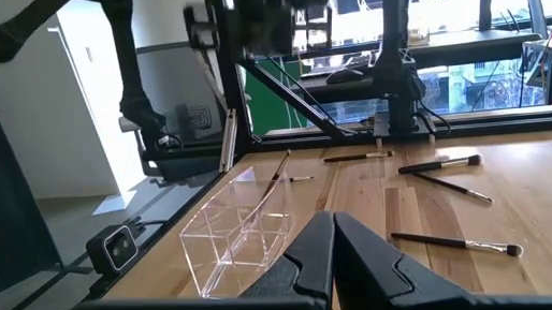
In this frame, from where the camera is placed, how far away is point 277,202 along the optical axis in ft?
1.839

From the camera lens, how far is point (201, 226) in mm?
534

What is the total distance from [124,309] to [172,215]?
56.6 centimetres

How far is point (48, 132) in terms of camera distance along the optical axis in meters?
2.801

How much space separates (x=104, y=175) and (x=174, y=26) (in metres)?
1.364

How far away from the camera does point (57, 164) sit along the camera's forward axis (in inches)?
114.69

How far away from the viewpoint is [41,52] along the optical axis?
2538 mm

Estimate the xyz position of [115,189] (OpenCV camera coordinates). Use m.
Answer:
(-1.295, 0.281, 2.920)

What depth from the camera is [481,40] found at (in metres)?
1.133

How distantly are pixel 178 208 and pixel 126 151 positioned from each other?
2573 millimetres

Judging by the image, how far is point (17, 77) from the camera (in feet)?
8.672

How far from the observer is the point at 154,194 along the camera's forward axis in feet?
9.965

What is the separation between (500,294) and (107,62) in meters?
3.003

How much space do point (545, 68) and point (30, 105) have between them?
3656 mm

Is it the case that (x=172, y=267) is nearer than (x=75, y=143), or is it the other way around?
(x=172, y=267)

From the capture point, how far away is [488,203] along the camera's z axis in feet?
1.442

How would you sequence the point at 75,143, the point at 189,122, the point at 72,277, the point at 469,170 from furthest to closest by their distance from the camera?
the point at 75,143, the point at 189,122, the point at 72,277, the point at 469,170

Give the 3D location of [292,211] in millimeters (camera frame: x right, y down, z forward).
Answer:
(26, 85, 519)

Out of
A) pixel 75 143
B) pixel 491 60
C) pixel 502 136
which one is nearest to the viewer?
pixel 502 136

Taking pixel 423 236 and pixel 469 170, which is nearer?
pixel 423 236

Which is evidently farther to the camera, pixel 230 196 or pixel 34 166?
pixel 34 166

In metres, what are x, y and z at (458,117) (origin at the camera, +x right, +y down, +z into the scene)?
(0.406, -0.084, 0.750)

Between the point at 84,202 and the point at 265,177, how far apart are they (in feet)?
9.930
